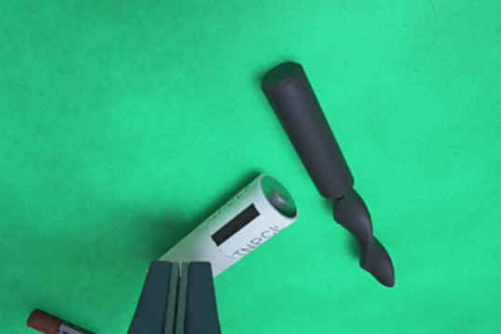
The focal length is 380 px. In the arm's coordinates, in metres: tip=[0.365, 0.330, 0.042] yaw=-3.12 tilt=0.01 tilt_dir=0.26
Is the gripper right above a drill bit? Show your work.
Drill bit: at (325, 161)
Going straight down, the gripper lands at: (189, 212)
Error right in the image ≈ 0.042 m
Error up in the image ≈ 0.033 m
Image right, in the arm's axes = (cos(yaw), sin(yaw)) = (cos(-3.12), sin(-3.12)) = (-1.000, -0.022)
Image up, in the arm's axes = (-sin(yaw), cos(yaw)) = (0.022, -1.000)
Move = error right × image right + error up × image up = 0.042 × (-1.000, -0.022) + 0.033 × (0.022, -1.000) = (-0.041, -0.034) m
Goal = tip + move = (0.365, 0.330) + (-0.041, -0.034) = (0.324, 0.296) m
Distance to move = √((-0.041)² + (-0.034)²) = 0.053 m
Lined up (within 0.02 m)? 0.053 ≥ 0.02, so no
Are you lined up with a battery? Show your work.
Battery: at (237, 225)
Going straight down, the gripper lands at: (189, 212)
Error right in the image ≈ 0.017 m
Error up in the image ≈ 0.011 m, after correcting for the viewing angle (in raw pixels, the point is below the landing spot)
Image right, in the arm's axes = (cos(yaw), sin(yaw)) = (cos(-3.12), sin(-3.12)) = (-1.000, -0.022)
Image up, in the arm's axes = (-sin(yaw), cos(yaw)) = (0.022, -1.000)
Move = error right × image right + error up × image up = 0.017 × (-1.000, -0.022) + 0.011 × (0.022, -1.000) = (-0.017, -0.011) m
Goal = tip + move = (0.365, 0.330) + (-0.017, -0.011) = (0.348, 0.319) m
Distance to move = √((-0.017)² + (-0.011)²) = 0.02025 m
Lined up (within 0.02 m)? 0.02025 ≥ 0.02, so no
